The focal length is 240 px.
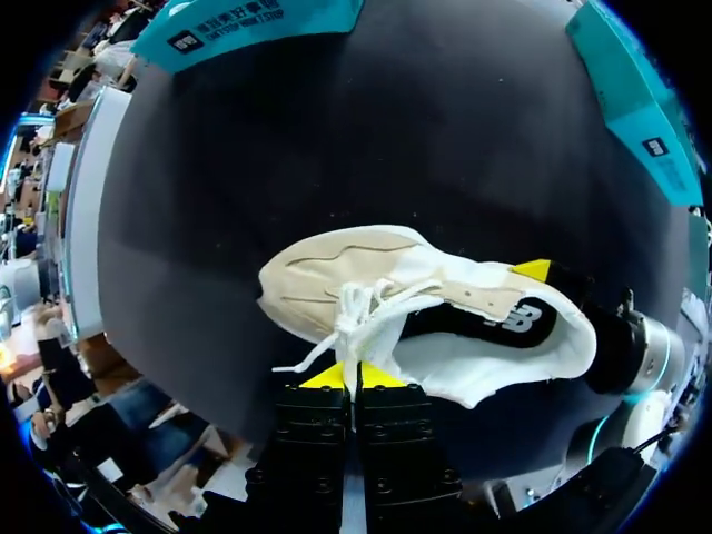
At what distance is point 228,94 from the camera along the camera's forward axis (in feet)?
0.728

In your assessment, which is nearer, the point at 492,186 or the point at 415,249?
the point at 415,249

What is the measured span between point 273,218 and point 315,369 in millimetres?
174

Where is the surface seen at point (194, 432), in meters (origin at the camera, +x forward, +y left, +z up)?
(0.736, 0.771, -0.769)

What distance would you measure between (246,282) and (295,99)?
222 mm

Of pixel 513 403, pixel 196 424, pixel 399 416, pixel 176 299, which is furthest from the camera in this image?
pixel 196 424

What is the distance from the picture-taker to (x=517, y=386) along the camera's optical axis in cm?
22.3

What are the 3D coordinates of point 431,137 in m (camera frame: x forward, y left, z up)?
(0.202, -0.078, 0.137)

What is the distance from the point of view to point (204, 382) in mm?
289

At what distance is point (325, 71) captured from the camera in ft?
0.666

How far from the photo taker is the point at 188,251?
0.854ft

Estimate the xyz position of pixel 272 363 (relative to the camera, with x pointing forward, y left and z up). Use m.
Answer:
(0.262, 0.101, -0.111)

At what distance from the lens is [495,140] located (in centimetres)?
19.1

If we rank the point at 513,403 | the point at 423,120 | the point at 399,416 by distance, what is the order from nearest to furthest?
the point at 399,416 → the point at 423,120 → the point at 513,403

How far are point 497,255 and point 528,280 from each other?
77mm

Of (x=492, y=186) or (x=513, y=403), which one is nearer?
(x=492, y=186)

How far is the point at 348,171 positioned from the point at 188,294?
0.871 feet

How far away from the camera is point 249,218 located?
24.1 centimetres

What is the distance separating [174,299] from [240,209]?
0.183 m

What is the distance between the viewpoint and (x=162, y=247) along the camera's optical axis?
26.8cm

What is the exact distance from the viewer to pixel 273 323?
25.3 centimetres

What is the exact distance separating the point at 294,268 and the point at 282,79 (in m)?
0.245

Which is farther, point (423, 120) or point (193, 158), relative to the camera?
point (193, 158)
